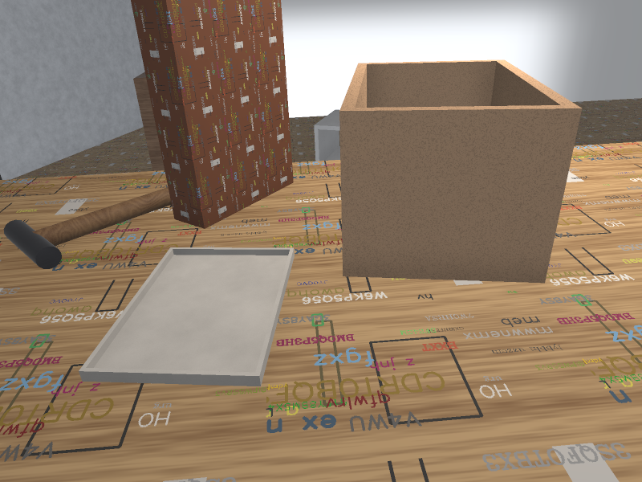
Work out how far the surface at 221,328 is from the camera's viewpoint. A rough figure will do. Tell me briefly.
42 cm.
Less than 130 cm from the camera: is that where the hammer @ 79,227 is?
yes
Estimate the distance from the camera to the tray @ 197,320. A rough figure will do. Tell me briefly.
Approximately 43 cm.
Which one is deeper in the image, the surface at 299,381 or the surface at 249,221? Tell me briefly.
The surface at 249,221 is further.
